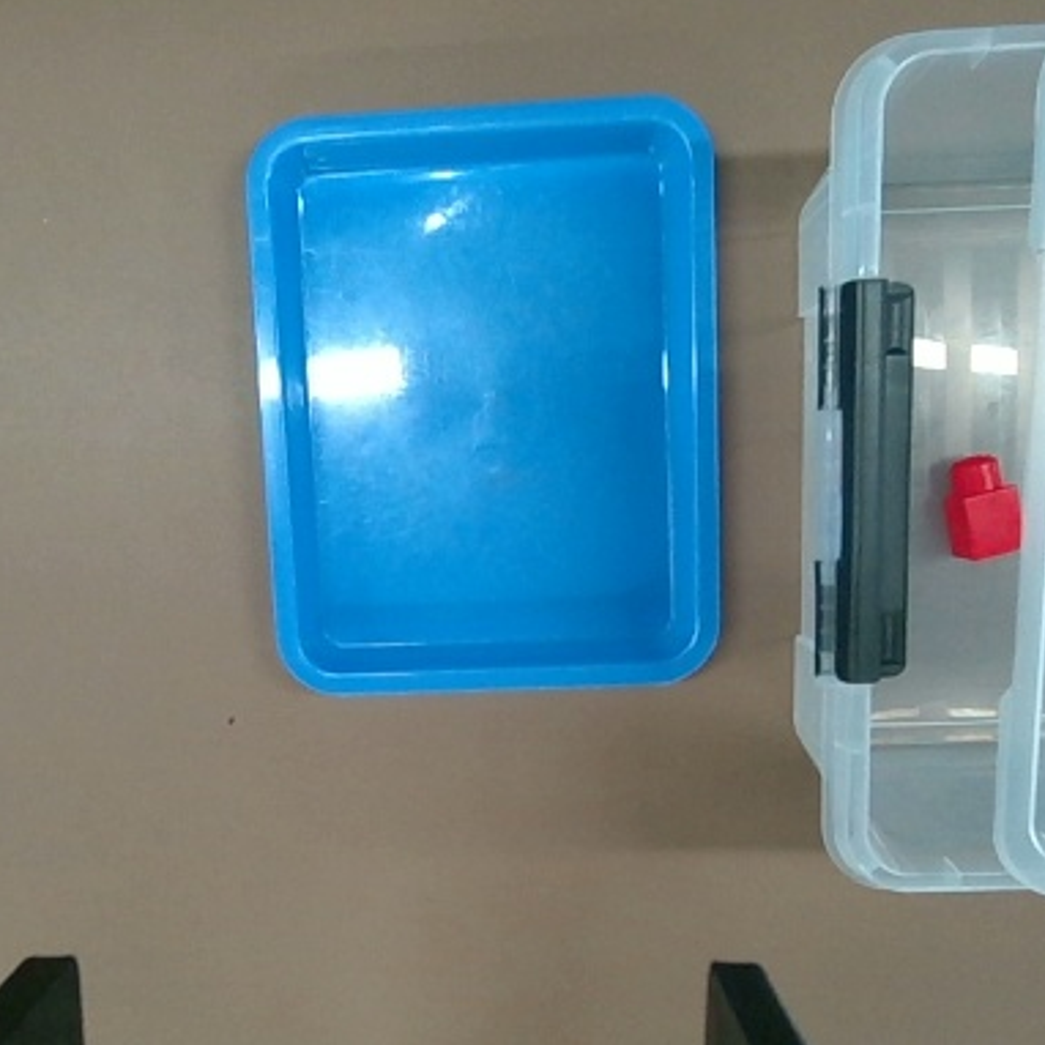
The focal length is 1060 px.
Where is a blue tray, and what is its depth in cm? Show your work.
Pixel: (485, 277)
Edge pixels: (477, 111), (501, 685)
Size in pixels = √((501 - 477)² + (685 - 111)²) = 575 px
Physical size ≈ 32.6 cm
Depth = focal length · physical size / size in pixels = 1060 · 32.6 / 575 = 60.1 cm
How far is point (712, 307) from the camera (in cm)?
60.6
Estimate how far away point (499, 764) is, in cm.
67.1
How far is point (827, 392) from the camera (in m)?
0.48
